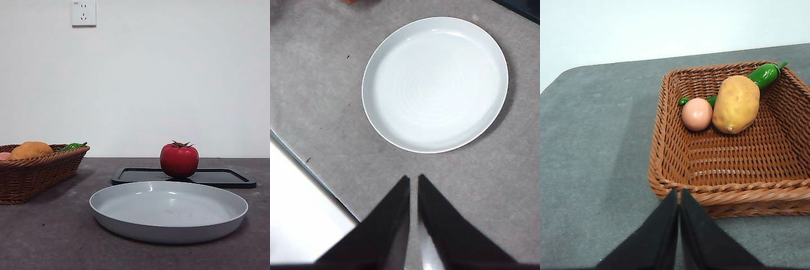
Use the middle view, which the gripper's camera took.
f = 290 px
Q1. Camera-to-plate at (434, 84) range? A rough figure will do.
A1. 15 in.

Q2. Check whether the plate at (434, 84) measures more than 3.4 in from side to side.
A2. Yep.

